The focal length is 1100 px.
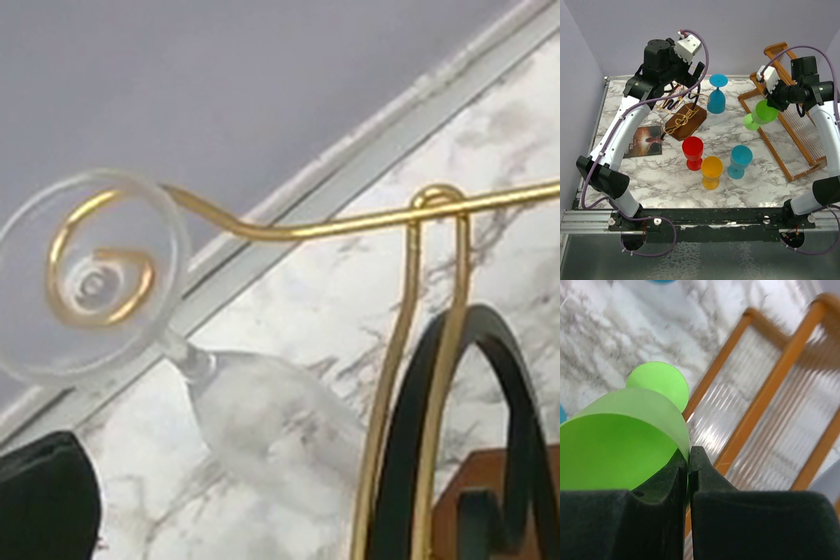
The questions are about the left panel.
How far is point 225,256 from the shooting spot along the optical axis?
0.650m

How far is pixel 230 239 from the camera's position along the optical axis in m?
0.647

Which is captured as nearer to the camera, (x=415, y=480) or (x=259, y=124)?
(x=415, y=480)

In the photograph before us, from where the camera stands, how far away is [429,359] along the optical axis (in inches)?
10.99

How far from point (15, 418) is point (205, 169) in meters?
0.185

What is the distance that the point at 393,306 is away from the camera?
591 mm

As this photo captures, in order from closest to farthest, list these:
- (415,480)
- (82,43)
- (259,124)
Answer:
(415,480) → (82,43) → (259,124)

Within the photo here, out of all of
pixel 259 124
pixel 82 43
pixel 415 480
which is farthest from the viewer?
pixel 259 124

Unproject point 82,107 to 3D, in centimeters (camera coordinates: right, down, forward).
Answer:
(-9.2, -8.2, 55.2)

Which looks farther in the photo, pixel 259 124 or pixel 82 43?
pixel 259 124

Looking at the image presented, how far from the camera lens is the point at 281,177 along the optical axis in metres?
0.653

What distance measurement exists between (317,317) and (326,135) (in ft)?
0.371

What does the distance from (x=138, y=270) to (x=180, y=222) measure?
20 millimetres

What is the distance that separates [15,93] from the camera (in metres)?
0.529

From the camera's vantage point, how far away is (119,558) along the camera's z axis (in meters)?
0.596

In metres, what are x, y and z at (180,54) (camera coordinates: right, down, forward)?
(-0.047, -0.110, 0.559)

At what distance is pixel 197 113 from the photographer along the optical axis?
1.934ft

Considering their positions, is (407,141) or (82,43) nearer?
(82,43)

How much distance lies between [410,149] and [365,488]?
40.7 centimetres

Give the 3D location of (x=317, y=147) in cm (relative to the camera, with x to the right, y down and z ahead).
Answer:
(2.4, -7.8, 65.2)

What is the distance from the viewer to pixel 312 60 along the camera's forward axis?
604 mm

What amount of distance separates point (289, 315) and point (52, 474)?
1.570 ft

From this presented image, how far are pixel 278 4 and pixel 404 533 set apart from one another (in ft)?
1.257
